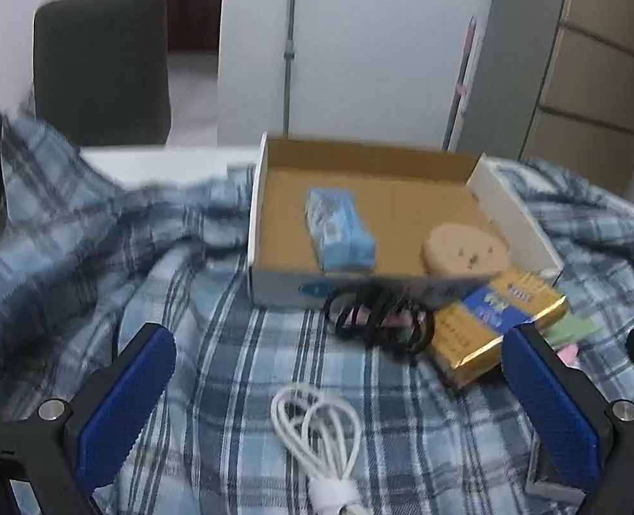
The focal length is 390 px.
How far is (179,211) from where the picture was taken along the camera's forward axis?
0.280 m

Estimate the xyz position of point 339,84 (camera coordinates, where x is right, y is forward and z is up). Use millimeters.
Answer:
(75, 1314, 621)

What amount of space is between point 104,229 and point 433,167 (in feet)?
1.078

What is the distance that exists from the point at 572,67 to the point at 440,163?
2.622 feet

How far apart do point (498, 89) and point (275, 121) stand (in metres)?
0.814

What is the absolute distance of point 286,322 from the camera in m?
0.264

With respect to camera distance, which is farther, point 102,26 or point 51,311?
point 102,26

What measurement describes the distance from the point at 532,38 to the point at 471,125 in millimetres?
477

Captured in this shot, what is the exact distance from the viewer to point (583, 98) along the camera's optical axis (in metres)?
0.865

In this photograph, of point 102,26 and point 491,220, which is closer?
point 491,220

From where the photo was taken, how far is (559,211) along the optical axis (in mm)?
375

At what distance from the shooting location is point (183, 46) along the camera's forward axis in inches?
133.66

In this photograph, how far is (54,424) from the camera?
0.061 metres

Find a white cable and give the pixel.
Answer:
(333, 452)

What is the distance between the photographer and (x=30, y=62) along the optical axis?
159.1 centimetres

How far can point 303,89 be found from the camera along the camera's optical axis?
4.343 feet

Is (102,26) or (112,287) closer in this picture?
(112,287)

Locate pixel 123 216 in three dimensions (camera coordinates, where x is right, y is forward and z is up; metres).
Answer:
(-0.131, 0.241, 0.025)
